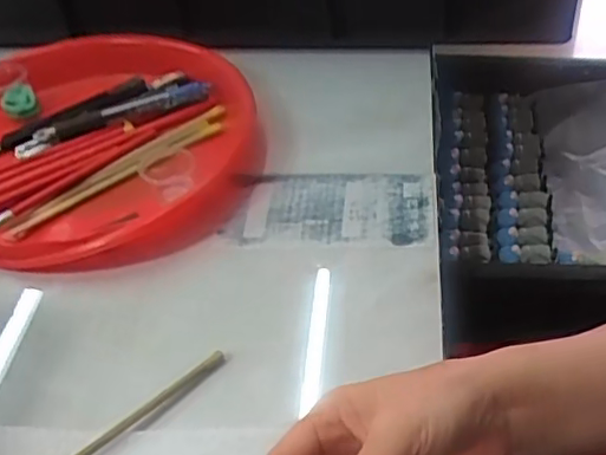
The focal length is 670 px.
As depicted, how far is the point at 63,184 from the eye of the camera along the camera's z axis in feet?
1.782

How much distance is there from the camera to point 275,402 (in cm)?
38.9

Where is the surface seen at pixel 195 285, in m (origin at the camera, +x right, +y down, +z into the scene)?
(-0.069, 0.039, 0.466)

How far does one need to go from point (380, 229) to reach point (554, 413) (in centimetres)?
21.4

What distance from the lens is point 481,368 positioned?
292 mm

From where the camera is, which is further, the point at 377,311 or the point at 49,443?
the point at 377,311

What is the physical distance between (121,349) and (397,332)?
0.560 ft

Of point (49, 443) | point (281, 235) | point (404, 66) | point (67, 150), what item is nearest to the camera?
point (49, 443)

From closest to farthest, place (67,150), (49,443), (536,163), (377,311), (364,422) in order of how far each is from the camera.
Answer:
(364,422) → (49,443) → (377,311) → (67,150) → (536,163)

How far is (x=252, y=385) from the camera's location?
40.1 cm

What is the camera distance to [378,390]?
298mm

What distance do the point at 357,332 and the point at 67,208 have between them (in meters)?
0.243

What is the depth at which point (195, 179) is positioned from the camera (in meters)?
0.516

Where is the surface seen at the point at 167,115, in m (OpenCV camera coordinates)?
(-0.106, -0.090, 0.586)

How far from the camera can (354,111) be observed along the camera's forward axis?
58.4 centimetres

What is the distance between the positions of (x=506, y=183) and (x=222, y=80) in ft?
1.218

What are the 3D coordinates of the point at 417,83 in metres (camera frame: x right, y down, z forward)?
(0.107, -0.133, 0.622)

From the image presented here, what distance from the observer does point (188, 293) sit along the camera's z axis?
460 millimetres

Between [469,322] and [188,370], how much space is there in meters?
0.363

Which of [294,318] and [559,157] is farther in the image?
[559,157]

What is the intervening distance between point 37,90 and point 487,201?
1.501 ft

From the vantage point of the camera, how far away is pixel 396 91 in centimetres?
60.8

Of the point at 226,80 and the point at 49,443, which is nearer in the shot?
the point at 49,443
